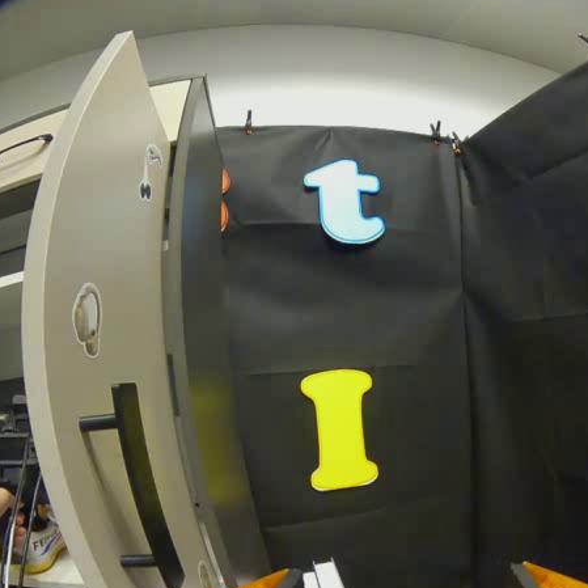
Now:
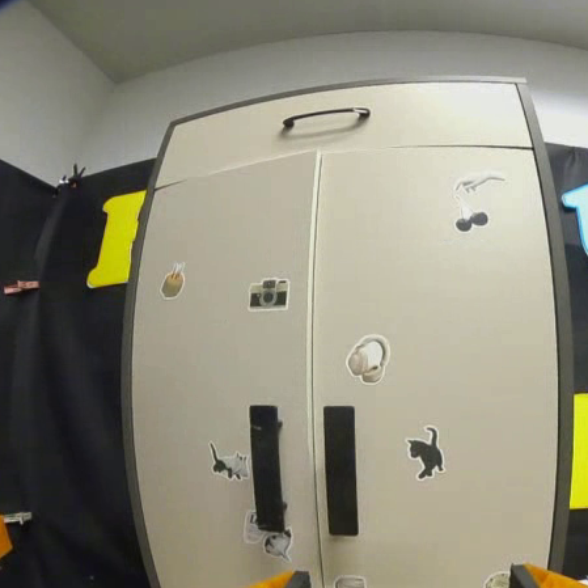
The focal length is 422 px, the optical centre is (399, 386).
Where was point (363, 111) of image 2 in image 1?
[47, 137]
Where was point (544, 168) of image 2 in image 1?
[179, 156]
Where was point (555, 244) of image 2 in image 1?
[176, 228]
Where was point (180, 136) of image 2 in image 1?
out of view
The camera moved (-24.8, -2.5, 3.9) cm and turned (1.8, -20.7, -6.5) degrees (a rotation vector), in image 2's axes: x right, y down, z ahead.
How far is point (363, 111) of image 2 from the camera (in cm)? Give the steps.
In image 1: (47, 137)
Lens distortion: too large to triangulate
Depth by eye: about 43.4 cm
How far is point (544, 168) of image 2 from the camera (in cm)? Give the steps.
In image 1: (179, 156)
Lens distortion: too large to triangulate
Depth by eye: about 42.6 cm
